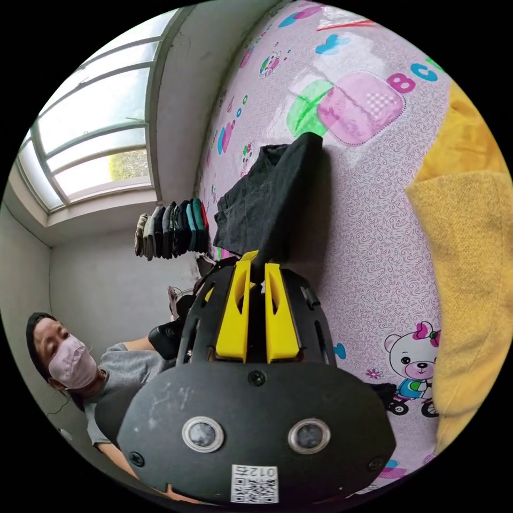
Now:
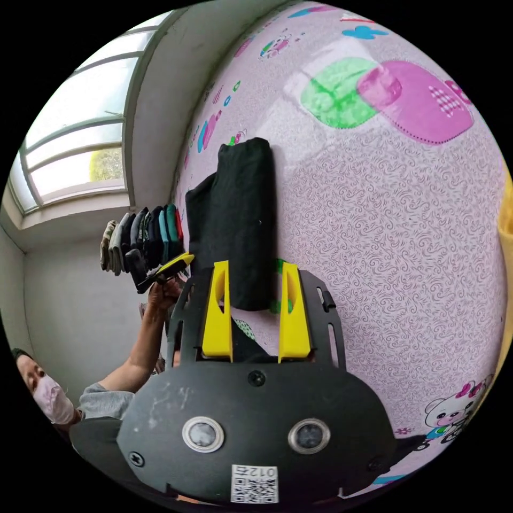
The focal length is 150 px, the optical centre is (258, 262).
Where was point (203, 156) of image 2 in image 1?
[223, 158]
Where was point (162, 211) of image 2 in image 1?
[188, 204]
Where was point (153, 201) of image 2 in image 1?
[179, 195]
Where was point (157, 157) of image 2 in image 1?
[181, 157]
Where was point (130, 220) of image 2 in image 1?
[161, 213]
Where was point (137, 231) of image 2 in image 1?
[168, 222]
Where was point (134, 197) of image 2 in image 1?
[161, 193]
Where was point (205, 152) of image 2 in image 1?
[225, 154]
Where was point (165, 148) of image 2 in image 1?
[188, 148]
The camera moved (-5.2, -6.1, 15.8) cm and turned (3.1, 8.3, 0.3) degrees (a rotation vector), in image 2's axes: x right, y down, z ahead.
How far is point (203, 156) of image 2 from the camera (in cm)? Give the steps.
Match in image 1: (223, 158)
Lens distortion: too large to triangulate
Depth ≈ 60.4 cm
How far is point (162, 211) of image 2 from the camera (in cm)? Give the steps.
Match in image 1: (188, 204)
Lens distortion: too large to triangulate
Depth ≈ 112.9 cm
